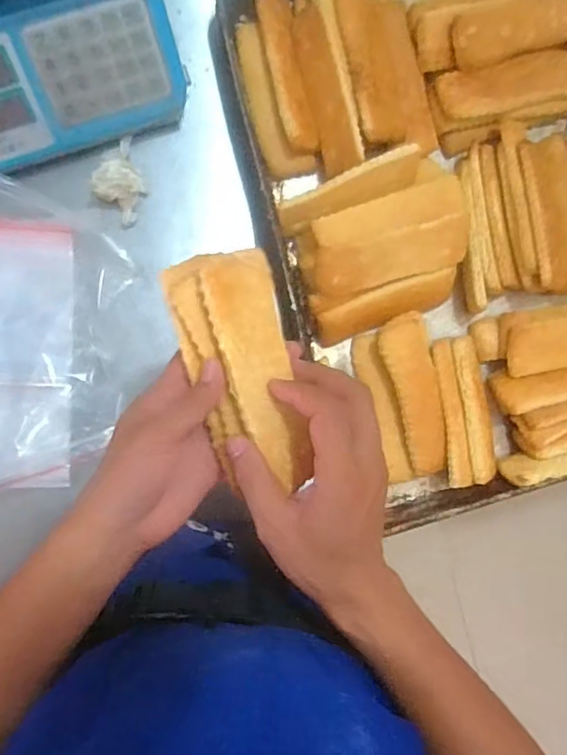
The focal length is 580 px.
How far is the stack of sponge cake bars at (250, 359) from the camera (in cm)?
39.0
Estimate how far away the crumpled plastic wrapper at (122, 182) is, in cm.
59.3
